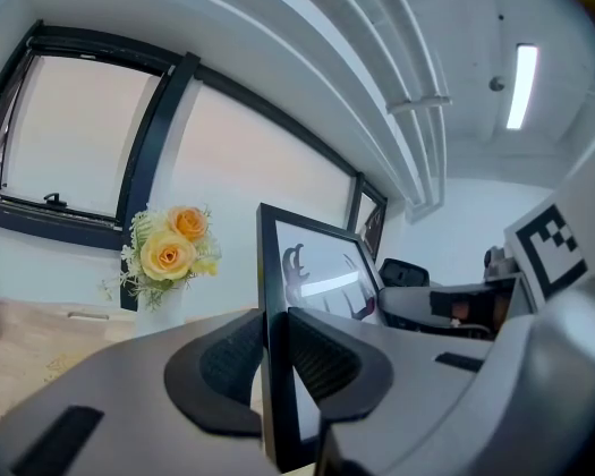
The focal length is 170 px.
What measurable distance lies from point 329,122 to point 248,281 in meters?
1.14

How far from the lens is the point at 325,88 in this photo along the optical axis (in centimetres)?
73.4

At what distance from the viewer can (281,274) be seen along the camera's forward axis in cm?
13.3

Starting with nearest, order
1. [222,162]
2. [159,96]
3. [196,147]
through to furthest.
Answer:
[159,96] → [196,147] → [222,162]

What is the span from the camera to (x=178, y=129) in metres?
0.58

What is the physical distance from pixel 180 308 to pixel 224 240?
684 millimetres

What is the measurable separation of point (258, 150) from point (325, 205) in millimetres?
738

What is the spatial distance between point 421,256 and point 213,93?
11.003 feet

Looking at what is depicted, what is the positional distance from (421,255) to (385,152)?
2047mm

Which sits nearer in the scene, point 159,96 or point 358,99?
point 159,96

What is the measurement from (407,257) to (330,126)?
2624 mm

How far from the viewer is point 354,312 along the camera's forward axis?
0.501ft

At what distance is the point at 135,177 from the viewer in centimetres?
44.6

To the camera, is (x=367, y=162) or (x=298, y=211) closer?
(x=298, y=211)

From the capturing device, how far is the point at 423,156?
1374 mm

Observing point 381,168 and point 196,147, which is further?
point 381,168

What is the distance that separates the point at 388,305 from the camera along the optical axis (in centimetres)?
15.4

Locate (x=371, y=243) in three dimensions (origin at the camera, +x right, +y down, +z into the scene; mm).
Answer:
(1023, 76, 2324)

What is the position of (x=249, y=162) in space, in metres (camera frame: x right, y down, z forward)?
(-0.260, -0.424, 0.878)

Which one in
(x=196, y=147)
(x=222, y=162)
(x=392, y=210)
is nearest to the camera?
(x=196, y=147)

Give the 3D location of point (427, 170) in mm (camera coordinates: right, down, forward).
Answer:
(1457, -713, 1607)

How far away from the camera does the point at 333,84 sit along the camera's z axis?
774 mm

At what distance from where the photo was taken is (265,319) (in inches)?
4.39
